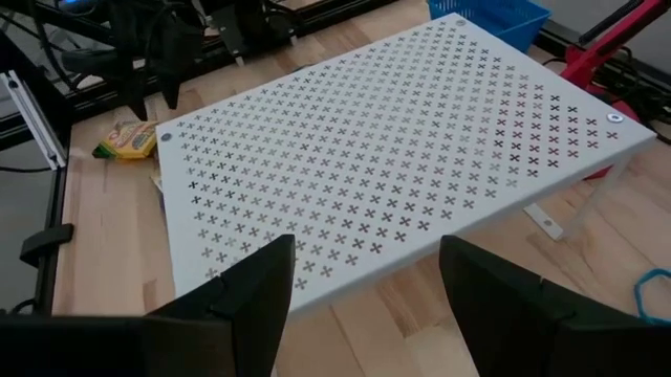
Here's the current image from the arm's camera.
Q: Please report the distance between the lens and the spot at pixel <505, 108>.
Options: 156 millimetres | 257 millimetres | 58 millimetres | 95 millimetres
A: 257 millimetres
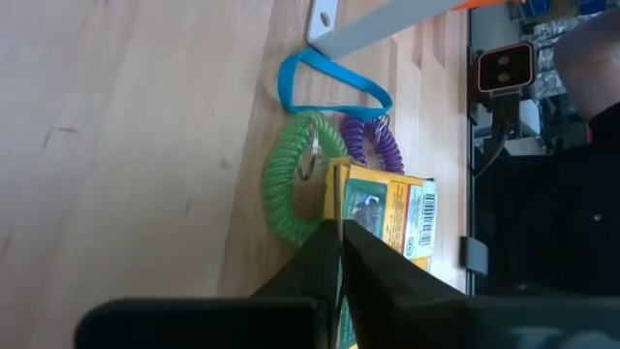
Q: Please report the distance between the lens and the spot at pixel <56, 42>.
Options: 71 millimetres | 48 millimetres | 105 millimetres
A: 71 millimetres
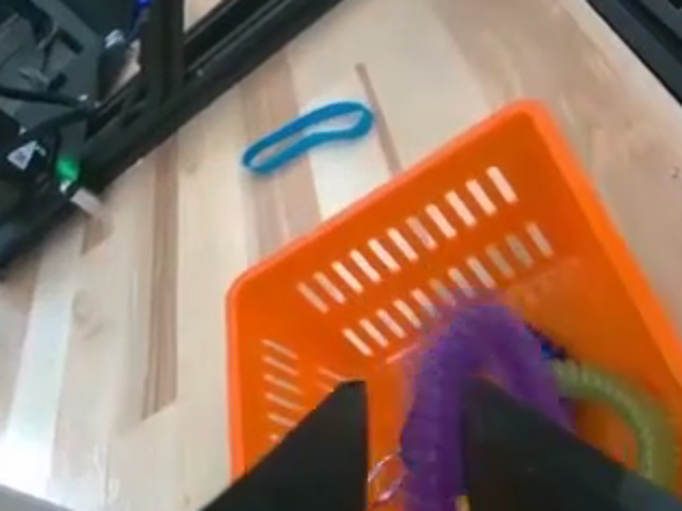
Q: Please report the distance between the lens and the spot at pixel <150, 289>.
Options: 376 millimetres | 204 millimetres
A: 376 millimetres
